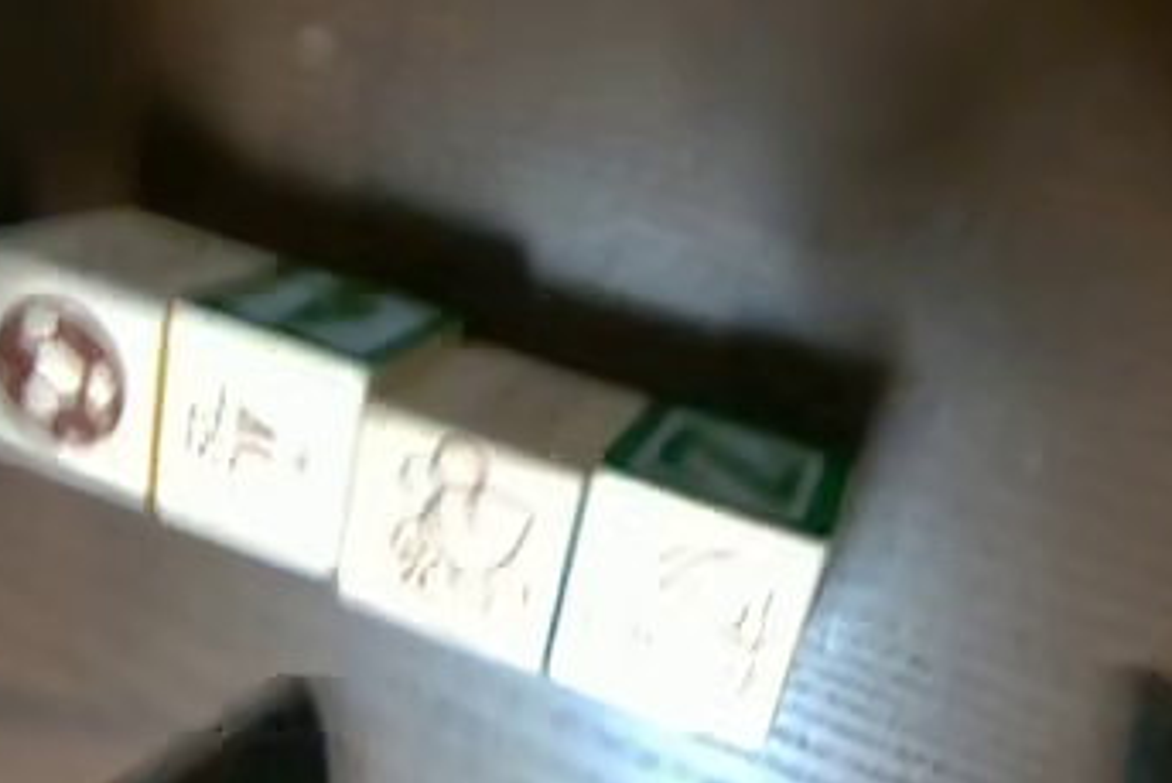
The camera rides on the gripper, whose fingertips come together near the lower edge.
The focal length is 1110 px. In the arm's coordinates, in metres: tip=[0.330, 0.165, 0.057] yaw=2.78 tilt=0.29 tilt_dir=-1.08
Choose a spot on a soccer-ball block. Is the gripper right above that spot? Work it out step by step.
Soccer-ball block: at (80, 275)
Where the gripper would land: (775, 580)
Error right in the picture ~ -0.092 m
Error up in the picture ~ 0.032 m
Picture right, in the arm's axes = (cos(yaw), sin(yaw)) = (cos(2.78), sin(2.78)) = (-0.935, 0.354)
Picture up, in the arm's axes = (-sin(yaw), cos(yaw)) = (-0.354, -0.935)
Move = error right * picture right + error up * picture up = -0.092 * (-0.935, 0.354) + 0.032 * (-0.354, -0.935) = (0.075, -0.062) m
Target = tip + move = (0.330, 0.165) + (0.075, -0.062) = (0.405, 0.103) m
Length of the move = sqrt(0.075**2 + (-0.062)**2) = 0.097 m
Lined up (within 0.02 m)? 0.097 >= 0.02, so no
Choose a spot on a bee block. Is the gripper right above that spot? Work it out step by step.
Bee block: at (292, 340)
Where the gripper would land: (775, 580)
Error right in the picture ~ -0.063 m
Error up in the picture ~ 0.025 m
Picture right, in the arm's axes = (cos(yaw), sin(yaw)) = (cos(2.78), sin(2.78)) = (-0.935, 0.354)
Picture up, in the arm's axes = (-sin(yaw), cos(yaw)) = (-0.354, -0.935)
Move = error right * picture right + error up * picture up = -0.063 * (-0.935, 0.354) + 0.025 * (-0.354, -0.935) = (0.050, -0.046) m
Target = tip + move = (0.330, 0.165) + (0.050, -0.046) = (0.380, 0.119) m
Length of the move = sqrt(0.050**2 + (-0.046)**2) = 0.068 m
Lined up (within 0.02 m)? 0.068 >= 0.02, so no
